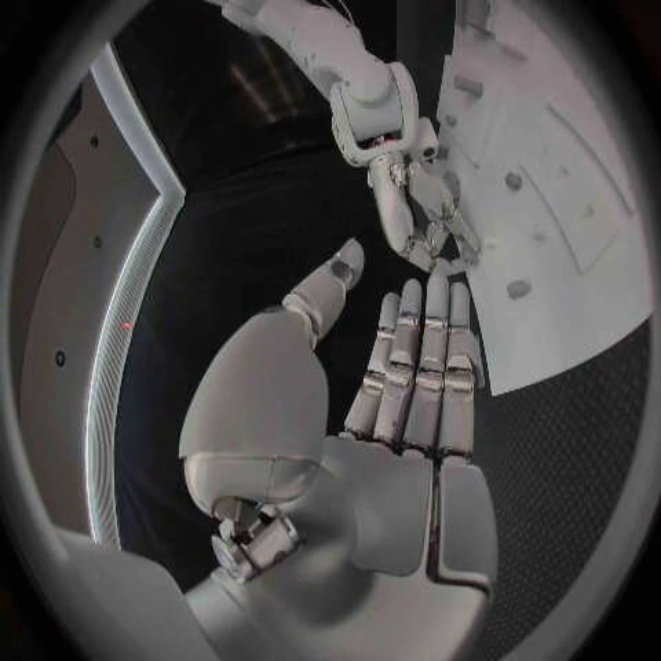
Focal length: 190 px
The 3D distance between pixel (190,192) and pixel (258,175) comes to 73.7 centimetres.
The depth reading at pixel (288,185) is 116.9 centimetres.
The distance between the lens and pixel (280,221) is 102.0 centimetres.
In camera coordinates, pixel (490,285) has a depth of 19.9 centimetres.
